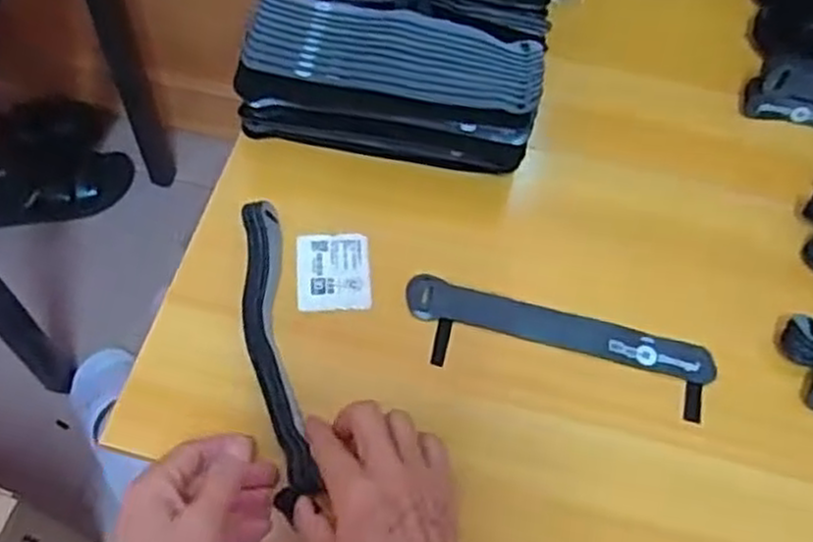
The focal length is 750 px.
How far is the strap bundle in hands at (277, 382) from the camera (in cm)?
46.8
